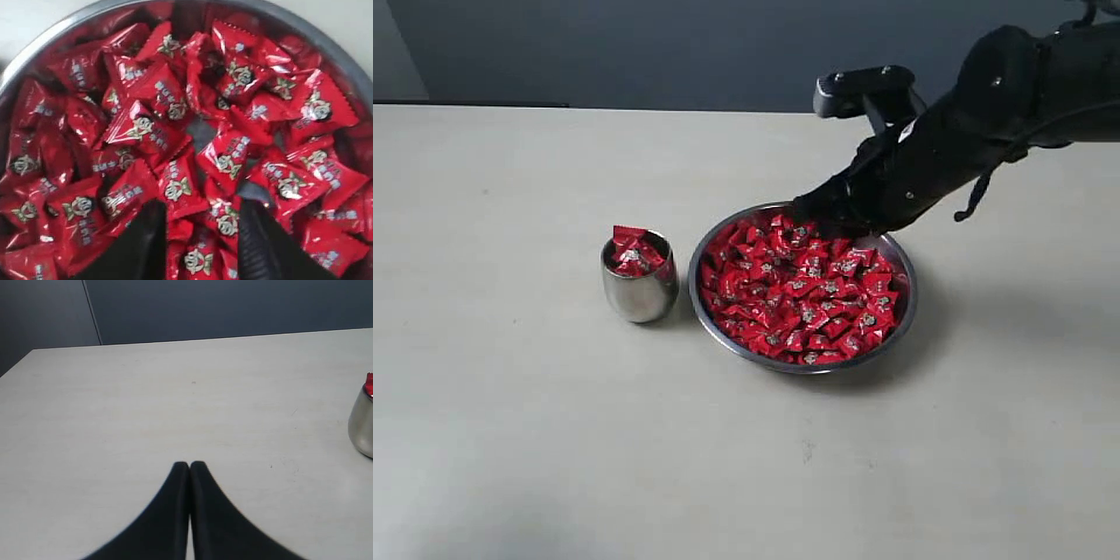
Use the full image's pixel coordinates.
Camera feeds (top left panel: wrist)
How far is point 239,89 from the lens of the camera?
211 mm

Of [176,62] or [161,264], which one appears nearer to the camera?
[161,264]

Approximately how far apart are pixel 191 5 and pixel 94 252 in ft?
0.477

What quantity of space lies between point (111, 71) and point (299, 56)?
10.8cm

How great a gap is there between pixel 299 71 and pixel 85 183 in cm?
13.5

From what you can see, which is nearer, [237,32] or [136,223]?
[136,223]

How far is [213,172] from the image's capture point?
224mm

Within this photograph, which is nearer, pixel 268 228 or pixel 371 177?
pixel 268 228

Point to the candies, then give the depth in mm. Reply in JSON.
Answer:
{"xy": [202, 259], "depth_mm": 204}

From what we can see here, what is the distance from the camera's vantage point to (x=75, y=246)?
208 mm

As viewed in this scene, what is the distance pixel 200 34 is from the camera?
0.200 m

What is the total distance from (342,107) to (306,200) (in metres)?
0.052

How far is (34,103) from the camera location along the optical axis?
226mm

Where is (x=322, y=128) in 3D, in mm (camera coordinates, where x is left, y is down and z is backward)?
(-74, -6, -207)

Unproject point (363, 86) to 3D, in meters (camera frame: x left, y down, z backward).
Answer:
(-0.088, -0.027, -0.189)

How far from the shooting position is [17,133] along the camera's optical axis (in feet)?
0.748

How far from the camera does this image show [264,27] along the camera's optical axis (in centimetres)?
21.2

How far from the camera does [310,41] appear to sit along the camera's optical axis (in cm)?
19.8
